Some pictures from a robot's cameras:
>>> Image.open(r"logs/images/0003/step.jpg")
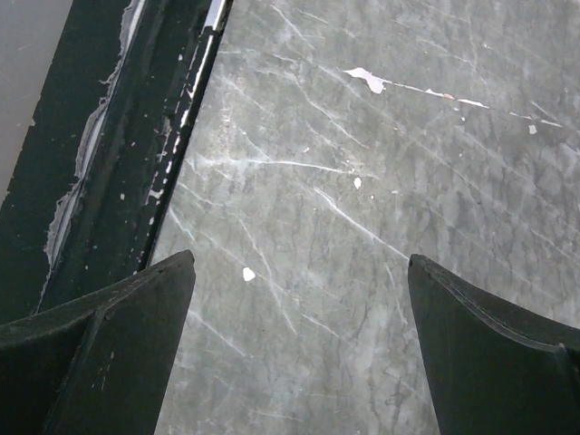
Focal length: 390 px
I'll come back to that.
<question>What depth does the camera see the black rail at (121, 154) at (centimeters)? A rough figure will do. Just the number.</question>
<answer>31</answer>
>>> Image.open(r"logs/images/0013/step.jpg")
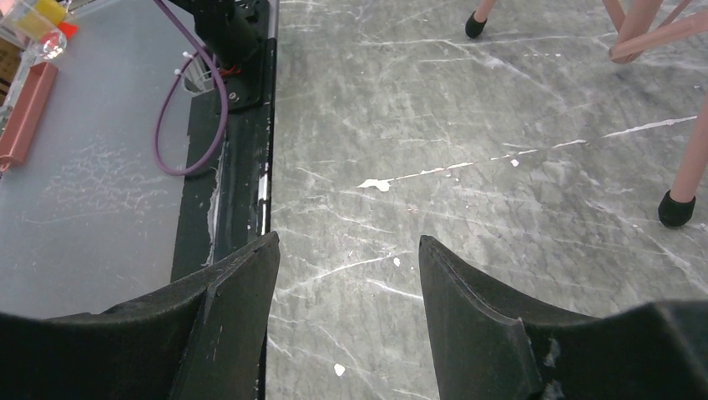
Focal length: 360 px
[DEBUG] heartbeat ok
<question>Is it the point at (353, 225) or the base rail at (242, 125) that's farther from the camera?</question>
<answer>base rail at (242, 125)</answer>
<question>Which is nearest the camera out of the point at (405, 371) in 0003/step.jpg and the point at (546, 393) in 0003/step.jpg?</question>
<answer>point at (546, 393) in 0003/step.jpg</answer>
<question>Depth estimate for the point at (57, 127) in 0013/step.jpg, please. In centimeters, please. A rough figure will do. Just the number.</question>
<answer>59</answer>
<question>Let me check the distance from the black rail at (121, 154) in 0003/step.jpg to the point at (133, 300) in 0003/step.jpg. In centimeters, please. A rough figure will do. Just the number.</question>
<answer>23</answer>
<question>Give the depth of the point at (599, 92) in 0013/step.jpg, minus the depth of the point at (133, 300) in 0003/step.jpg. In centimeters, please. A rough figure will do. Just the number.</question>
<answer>23</answer>
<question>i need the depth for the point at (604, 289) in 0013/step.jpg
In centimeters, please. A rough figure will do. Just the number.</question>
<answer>28</answer>
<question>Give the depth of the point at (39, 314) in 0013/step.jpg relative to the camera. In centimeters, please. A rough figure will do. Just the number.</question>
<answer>45</answer>
